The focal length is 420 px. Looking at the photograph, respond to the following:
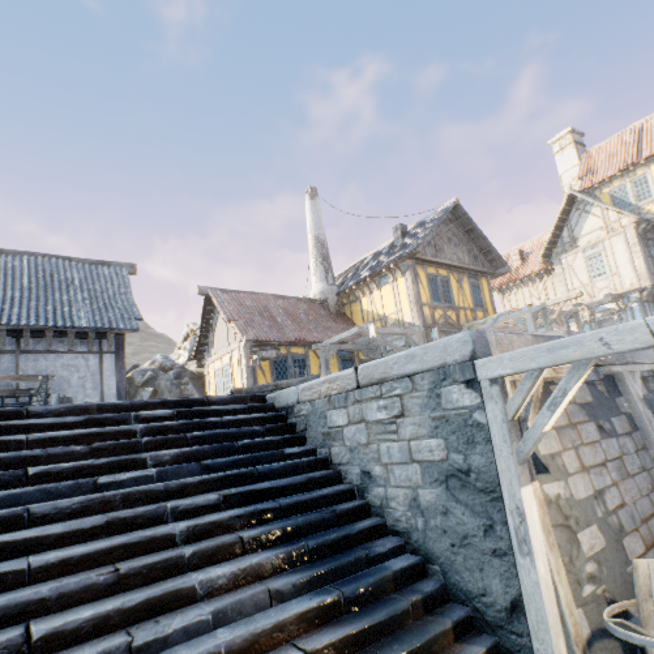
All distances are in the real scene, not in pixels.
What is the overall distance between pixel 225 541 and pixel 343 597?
122 centimetres

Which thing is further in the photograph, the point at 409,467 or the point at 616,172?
the point at 616,172

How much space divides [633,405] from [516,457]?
3.59 metres

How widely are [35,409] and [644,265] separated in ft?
78.2

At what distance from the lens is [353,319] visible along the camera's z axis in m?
20.6

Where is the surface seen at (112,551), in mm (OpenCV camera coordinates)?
(-1872, 1975, 3541)

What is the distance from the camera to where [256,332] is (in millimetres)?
16018

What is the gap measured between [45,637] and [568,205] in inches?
1036

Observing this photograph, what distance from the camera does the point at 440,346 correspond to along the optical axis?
13.6 ft

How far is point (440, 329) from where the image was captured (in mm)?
17741

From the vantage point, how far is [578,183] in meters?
24.6

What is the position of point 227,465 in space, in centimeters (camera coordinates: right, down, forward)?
(-123, 173, 508)

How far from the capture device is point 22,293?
12.0 m

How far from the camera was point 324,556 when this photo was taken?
4.12 meters

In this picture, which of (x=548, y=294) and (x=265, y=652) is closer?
(x=265, y=652)

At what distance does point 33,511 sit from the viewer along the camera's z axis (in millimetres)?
3704

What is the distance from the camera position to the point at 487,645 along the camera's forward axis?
3.41 m

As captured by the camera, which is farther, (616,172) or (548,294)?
(548,294)

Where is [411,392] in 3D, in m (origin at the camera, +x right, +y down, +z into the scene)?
(0.92, 0.73, 4.49)

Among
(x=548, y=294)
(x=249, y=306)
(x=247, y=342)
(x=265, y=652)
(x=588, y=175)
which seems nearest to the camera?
(x=265, y=652)

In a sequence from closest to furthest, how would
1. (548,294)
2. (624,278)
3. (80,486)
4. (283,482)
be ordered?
(80,486)
(283,482)
(624,278)
(548,294)

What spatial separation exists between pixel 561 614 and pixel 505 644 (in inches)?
23.0

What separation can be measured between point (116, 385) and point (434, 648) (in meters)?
11.6
